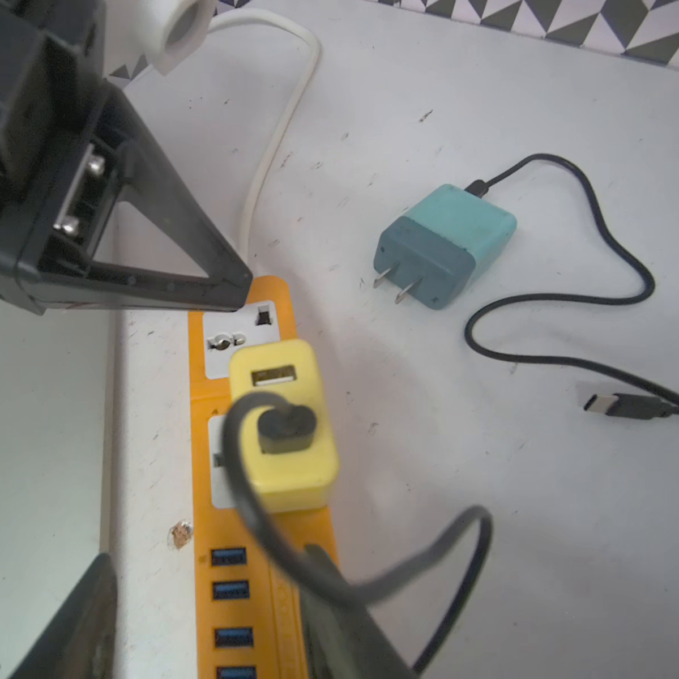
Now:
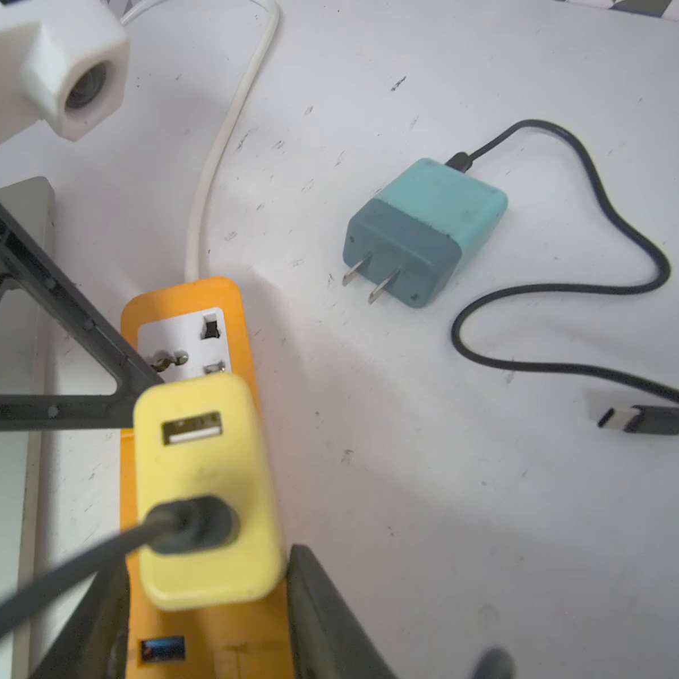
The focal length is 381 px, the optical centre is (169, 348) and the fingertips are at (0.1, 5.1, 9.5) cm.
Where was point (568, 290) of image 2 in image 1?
[567, 299]
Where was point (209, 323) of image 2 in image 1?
[262, 312]
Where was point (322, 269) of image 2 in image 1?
[355, 274]
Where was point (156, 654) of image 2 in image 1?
[223, 560]
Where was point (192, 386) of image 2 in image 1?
[273, 346]
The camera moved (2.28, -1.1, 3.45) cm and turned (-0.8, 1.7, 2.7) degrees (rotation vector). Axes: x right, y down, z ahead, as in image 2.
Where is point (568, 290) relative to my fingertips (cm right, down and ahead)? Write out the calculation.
Same point in image 1: (567, 299)
Lens distortion: small
Without the rotation = (567, 299) rotated by (0.8, -1.7, -2.7) degrees = (542, 277)
Parallax in x = 542 − 568 = -26 px
Pixels from centre = 542 − 169 = 373 px
Depth = (focal length × move right − pixels from centre × move ahead) ÷ parallax = (381 × 2.28 − 373 × 3.45) ÷ (-26) = (868.68 − 1286.85) ÷ (-26) = -418.17 ÷ (-26) = 16.1 cm
Right of the camera ≈ 16.9 cm
Down from the camera ≈ -2.3 cm
From the fingertips = (right, down, depth) − fingertips = (16.9, -2.3, 16.1) − (0.1, 5.1, 9.5) = (16.8, -7.4, 6.6) cm
If I closed now, would that point be between the fingertips? no
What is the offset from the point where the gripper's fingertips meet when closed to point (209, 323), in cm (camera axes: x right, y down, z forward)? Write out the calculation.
Same point in image 1: (262, 312)
Lens distortion: small
Without the rotation = (262, 312) rotated by (0.8, -1.7, -2.7) degrees = (248, 303)
Parallax in x = 248 − 209 = 39 px
Pixels from centre = 248 − 169 = 79 px
Depth = (focal length × move right − pixels from centre × move ahead) ÷ parallax = (381 × 2.28 − 79 × 3.45) ÷ 39 = (868.68 − 272.55) ÷ 39 = 596.13 ÷ 39 = 15.3 cm
Right of the camera = (x − centre x) × depth ÷ focal length = (209 − 169) × 15.3 ÷ 381 = 1.6 cm
Down from the camera = (y − centre y) × depth ÷ focal length = (323 − 348) × 15.3 ÷ 381 = -1.0 cm
From the fingertips = (right, down, depth) − fingertips = (1.6, -1.0, 15.3) − (0.1, 5.1, 9.5) = (1.5, -6.1, 5.8) cm
If I closed now, would that point be between the fingertips? no
